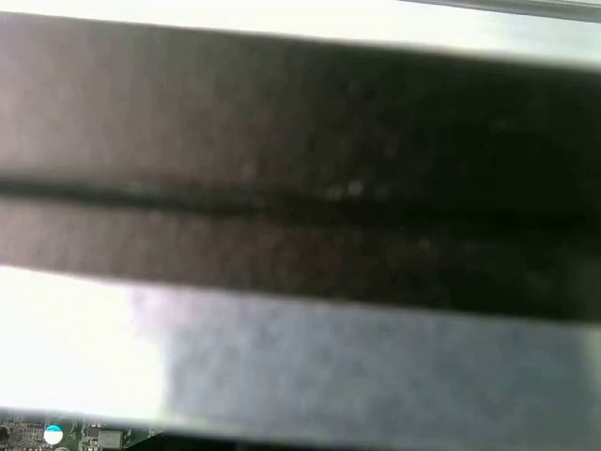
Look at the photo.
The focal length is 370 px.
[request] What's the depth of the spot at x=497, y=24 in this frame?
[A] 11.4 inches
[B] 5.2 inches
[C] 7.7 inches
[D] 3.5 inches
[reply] C
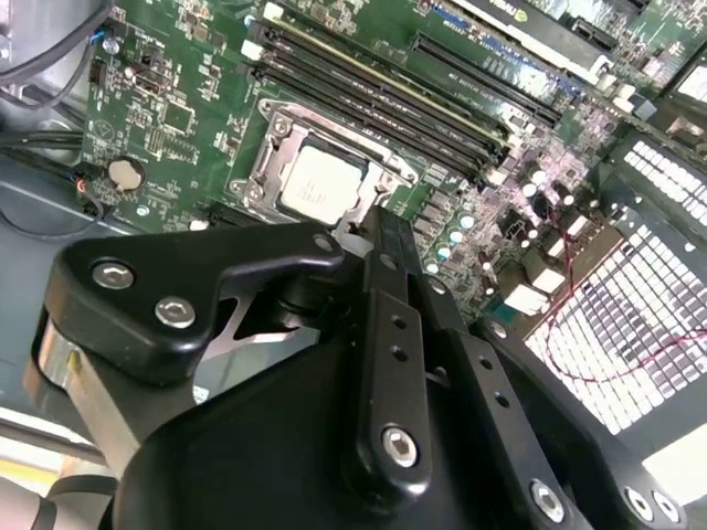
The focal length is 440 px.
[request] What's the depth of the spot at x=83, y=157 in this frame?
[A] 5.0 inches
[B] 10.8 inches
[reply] B
